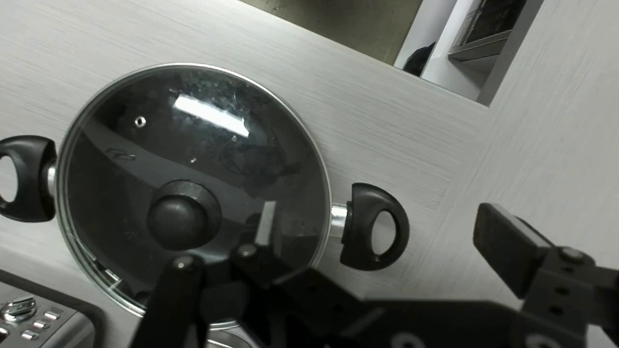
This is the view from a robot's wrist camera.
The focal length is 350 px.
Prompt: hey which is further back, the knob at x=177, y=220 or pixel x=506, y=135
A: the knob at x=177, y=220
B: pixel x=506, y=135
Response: B

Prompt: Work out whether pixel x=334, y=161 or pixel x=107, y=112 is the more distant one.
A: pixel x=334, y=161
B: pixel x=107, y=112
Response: A

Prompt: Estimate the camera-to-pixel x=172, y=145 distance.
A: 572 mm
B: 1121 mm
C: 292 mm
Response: C

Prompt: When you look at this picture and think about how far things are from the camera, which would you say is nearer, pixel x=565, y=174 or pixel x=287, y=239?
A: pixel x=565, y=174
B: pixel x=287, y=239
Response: B

